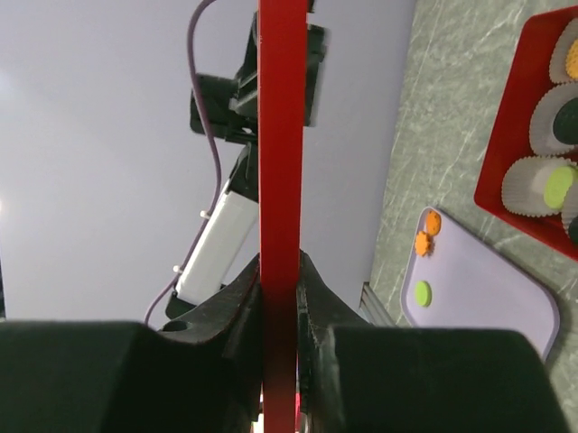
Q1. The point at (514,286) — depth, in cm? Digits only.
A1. 42

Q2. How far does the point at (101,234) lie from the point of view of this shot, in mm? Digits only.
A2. 798

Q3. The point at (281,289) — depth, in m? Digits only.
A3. 0.11

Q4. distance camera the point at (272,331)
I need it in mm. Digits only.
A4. 112

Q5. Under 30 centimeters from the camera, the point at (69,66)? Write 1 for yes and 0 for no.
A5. 0

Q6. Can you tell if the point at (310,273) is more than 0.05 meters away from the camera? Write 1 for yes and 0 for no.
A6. 1

